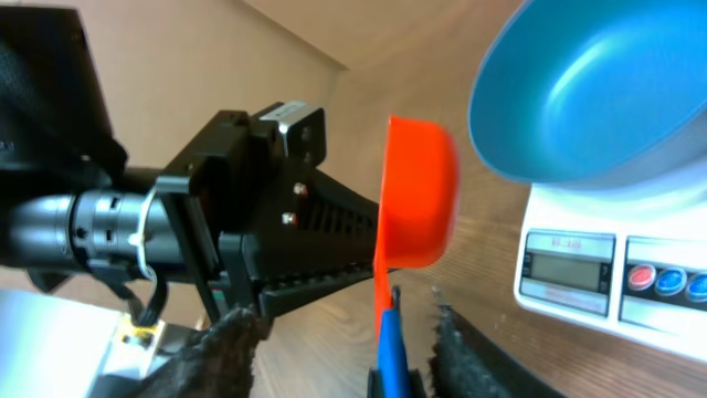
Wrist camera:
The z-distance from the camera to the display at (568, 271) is 26cm.
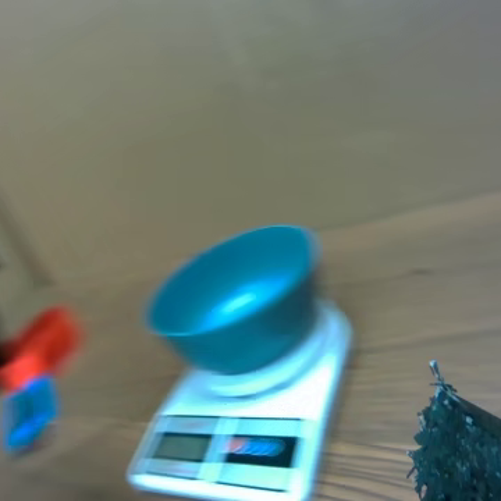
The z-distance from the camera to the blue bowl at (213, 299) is 48cm.
